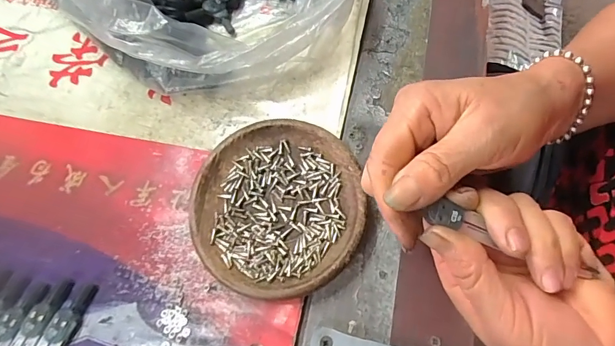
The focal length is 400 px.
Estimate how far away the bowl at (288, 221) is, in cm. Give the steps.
Edges: (278, 119), (278, 301)
True size ≈ 12.3 cm
Size in pixels = 301 − 119 = 182 px
Distance from the camera = focal length × true size / size in pixels = 400 × 12.3 / 182 = 27.0 cm
